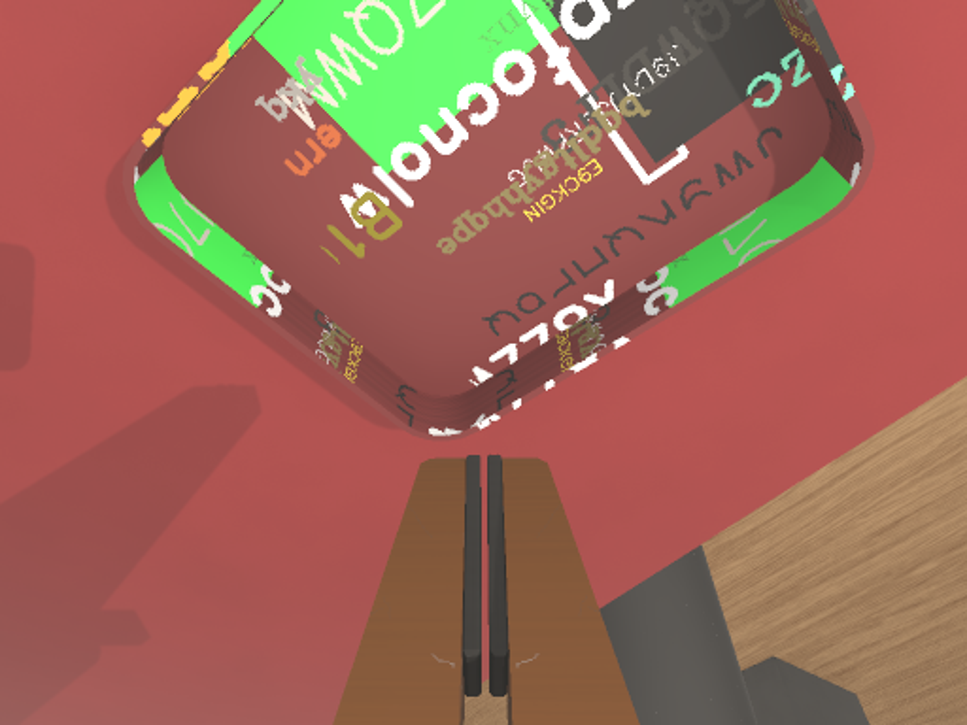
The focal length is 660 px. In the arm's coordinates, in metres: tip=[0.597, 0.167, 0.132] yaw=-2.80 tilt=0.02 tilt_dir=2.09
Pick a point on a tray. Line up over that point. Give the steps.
Tray: pixel (495, 180)
Going straight down, the gripper lands at: (480, 185)
Gap right in the image ≈ 0.004 m
Gap up in the image ≈ 0.002 m
Image right, in the arm's axes = (cos(yaw), sin(yaw)) = (cos(-2.80), sin(-2.80)) = (-0.942, -0.335)
Image up, in the arm's axes = (-sin(yaw), cos(yaw)) = (0.335, -0.942)
Move = gap right * image right + gap up * image up = 0.004 * (-0.942, -0.335) + 0.002 * (0.335, -0.942) = (-0.003, -0.003) m
Goal = tip + move = (0.597, 0.167) + (-0.003, -0.003) = (0.594, 0.164) m
Length of the move = sqrt((-0.003)^2 + (-0.003)^2) = 0.004 m
Lined up already (within 0.02 m)? 0.004 < 0.02, so yes
